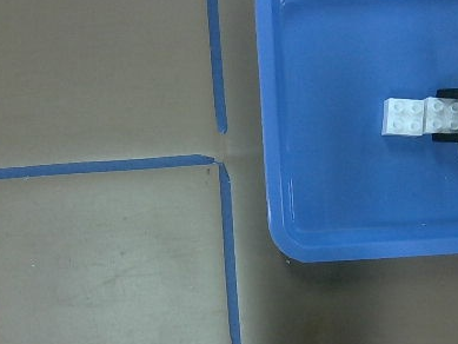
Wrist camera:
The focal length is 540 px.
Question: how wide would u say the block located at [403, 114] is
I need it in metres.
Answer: About 0.03 metres

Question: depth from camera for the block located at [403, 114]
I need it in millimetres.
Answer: About 488 millimetres

